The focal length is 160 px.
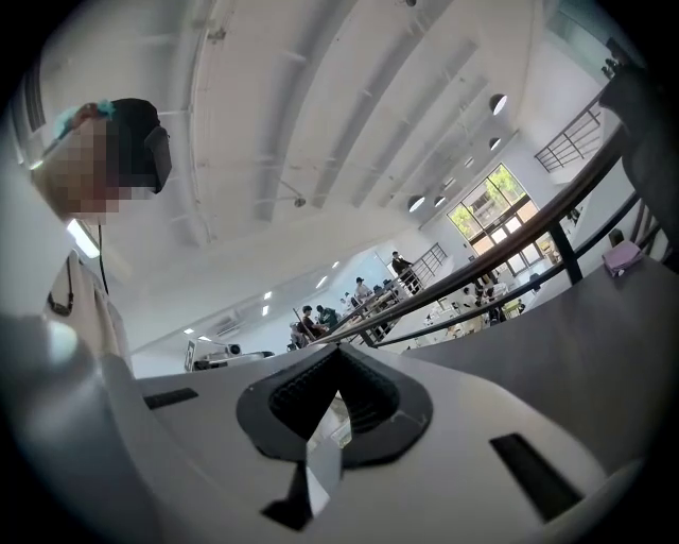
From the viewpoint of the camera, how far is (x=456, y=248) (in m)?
5.643

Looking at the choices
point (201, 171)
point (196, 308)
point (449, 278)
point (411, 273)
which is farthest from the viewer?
point (411, 273)

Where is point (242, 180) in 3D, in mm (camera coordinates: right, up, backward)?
(-1600, 1418, -2217)

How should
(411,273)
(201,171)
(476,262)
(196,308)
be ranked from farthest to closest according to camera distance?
(411,273), (196,308), (201,171), (476,262)

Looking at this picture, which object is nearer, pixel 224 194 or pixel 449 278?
pixel 449 278

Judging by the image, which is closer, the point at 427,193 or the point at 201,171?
the point at 201,171

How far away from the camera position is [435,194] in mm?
5519

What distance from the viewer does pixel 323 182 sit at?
11.504 ft

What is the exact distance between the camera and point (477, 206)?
4.947 m

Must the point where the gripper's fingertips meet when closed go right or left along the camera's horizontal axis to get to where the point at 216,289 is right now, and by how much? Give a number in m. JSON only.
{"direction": "left", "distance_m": 1.954}

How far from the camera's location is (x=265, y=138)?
1.908m

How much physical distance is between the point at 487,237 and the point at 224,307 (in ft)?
26.908

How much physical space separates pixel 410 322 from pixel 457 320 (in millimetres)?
3465

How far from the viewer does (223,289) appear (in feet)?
7.347

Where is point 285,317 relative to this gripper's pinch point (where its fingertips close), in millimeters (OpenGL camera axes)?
(-2151, -1965, -5971)

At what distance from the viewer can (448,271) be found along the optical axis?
547.4cm

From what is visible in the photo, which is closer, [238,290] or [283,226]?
[238,290]

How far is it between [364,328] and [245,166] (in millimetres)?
2797

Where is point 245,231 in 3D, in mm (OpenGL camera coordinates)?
(-1860, 699, -2869)

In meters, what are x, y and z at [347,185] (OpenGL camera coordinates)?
(0.198, 2.165, -4.024)

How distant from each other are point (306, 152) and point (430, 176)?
5042 millimetres

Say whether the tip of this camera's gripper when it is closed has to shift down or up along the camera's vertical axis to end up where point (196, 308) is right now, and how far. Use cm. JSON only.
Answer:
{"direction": "down", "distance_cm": 58.2}

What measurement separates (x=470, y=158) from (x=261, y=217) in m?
6.859

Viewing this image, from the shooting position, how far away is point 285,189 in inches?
112.89

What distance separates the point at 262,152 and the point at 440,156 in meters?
5.622

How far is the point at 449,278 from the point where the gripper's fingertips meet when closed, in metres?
0.803

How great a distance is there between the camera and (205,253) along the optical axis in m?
2.313
